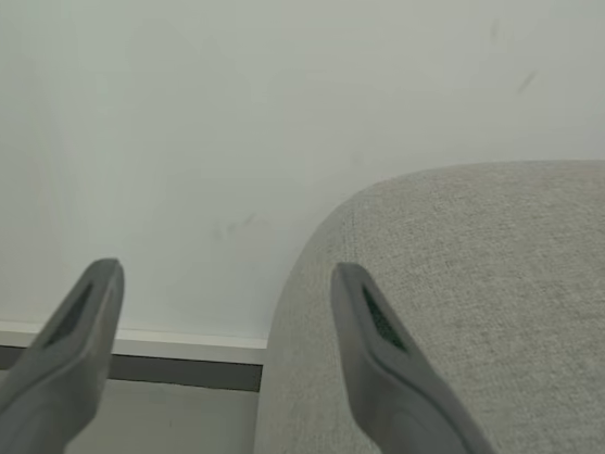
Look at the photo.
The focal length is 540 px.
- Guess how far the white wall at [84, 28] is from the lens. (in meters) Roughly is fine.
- around 0.40 m
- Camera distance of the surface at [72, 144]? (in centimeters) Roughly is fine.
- around 44 cm
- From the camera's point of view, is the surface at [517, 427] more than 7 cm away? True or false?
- true
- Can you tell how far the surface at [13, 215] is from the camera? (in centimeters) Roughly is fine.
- around 48 cm
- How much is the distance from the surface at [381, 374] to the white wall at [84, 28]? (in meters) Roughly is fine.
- around 0.41 m
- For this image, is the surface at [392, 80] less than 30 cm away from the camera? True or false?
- false
